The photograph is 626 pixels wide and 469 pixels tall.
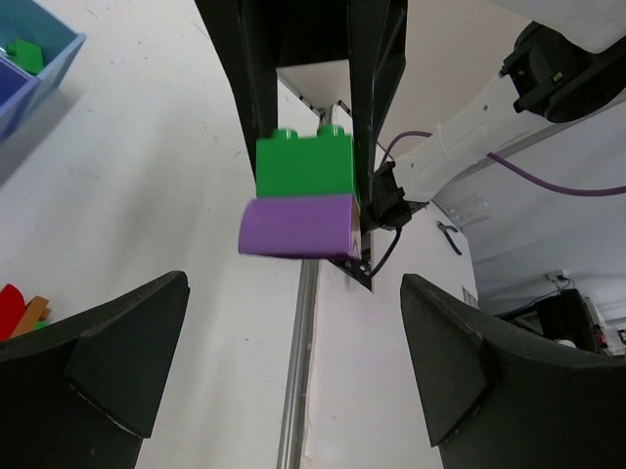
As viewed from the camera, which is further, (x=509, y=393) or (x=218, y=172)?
(x=218, y=172)

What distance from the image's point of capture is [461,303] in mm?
109

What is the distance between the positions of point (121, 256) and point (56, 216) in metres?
0.06

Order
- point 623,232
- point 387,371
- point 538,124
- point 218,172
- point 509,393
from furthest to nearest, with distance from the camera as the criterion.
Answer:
point 623,232
point 387,371
point 218,172
point 538,124
point 509,393

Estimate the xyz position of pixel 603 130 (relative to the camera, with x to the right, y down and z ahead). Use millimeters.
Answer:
(673, -244, 860)

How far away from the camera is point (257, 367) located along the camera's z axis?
427 mm

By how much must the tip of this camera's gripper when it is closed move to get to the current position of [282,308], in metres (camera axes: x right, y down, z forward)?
(-0.025, 0.072, 0.339)

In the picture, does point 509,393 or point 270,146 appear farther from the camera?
point 270,146

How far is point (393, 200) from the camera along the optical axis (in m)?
0.55

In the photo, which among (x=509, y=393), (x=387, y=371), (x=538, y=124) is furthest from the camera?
(x=387, y=371)

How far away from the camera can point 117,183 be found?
0.39m

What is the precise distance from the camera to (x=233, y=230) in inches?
18.82

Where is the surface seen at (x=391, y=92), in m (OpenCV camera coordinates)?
(0.036, -0.061, 0.161)

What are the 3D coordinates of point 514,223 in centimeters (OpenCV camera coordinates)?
(63.4, -4.6, 116.2)

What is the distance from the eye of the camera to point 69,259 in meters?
0.33

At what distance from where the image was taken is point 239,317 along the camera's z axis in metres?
0.43

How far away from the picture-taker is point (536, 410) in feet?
0.20

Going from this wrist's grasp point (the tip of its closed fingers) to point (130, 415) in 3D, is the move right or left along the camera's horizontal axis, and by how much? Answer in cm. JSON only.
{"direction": "left", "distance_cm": 4.2}

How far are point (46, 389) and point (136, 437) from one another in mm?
46

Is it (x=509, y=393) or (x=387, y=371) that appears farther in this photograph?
(x=387, y=371)

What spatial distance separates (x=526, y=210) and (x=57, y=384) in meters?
1.25

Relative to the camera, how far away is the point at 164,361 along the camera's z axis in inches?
5.06

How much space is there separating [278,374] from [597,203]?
1.09 m

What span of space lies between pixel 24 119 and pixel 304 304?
367mm

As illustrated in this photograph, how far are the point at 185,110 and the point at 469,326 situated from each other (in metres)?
0.48

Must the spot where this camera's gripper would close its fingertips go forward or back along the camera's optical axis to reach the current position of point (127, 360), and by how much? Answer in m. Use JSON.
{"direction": "back", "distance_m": 0.047}

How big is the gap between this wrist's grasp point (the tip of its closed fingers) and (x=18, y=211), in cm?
28.5
